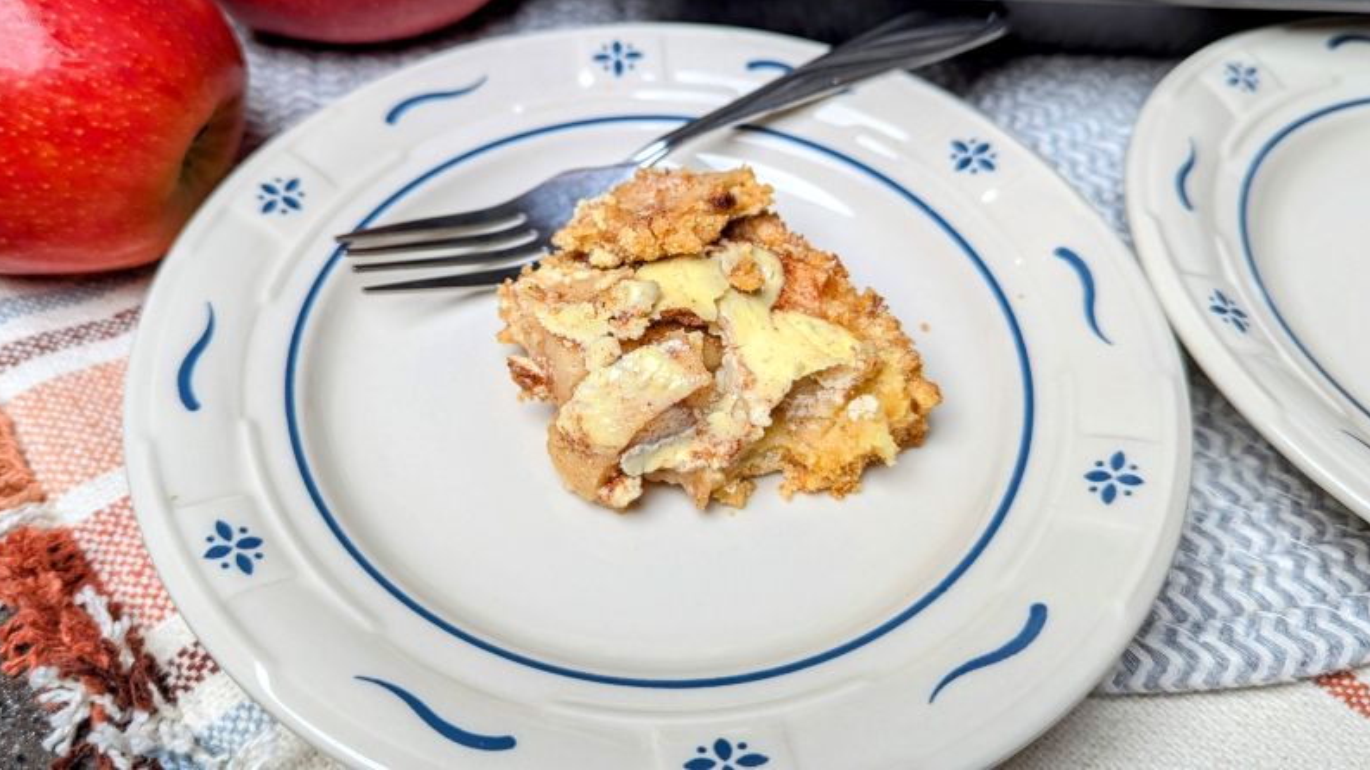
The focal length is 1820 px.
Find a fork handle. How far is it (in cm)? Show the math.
Position in the image: (838, 73)
Opposite edges: (629, 157), (999, 14)
Apparent size = √((999 - 629)² + (157 - 14)²) = 397 px
Real size ≈ 9.7 cm
Depth = focal length × real size / apparent size = 1820 × 9.7 / 397 = 44.5 cm
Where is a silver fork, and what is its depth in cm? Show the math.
Position in the image: (564, 190)
Opposite edges: (365, 290), (997, 12)
Apparent size = √((997 - 365)² + (290 - 12)²) = 690 px
Real size ≈ 16.4 cm
Depth = focal length × real size / apparent size = 1820 × 16.4 / 690 = 43.3 cm
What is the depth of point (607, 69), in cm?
45.8
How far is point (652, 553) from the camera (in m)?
0.369
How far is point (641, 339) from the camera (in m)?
0.368
